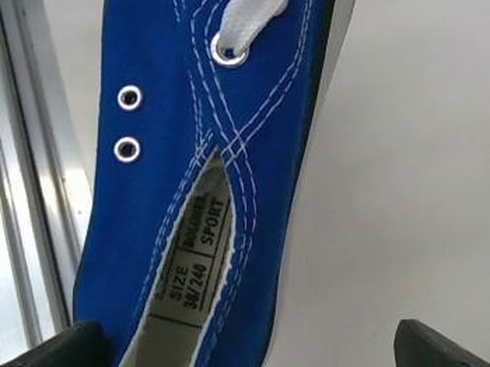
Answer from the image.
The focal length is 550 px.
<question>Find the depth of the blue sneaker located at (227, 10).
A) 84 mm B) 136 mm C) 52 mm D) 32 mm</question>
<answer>B</answer>
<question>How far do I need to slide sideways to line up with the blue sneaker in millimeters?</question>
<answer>5 mm to the left.</answer>
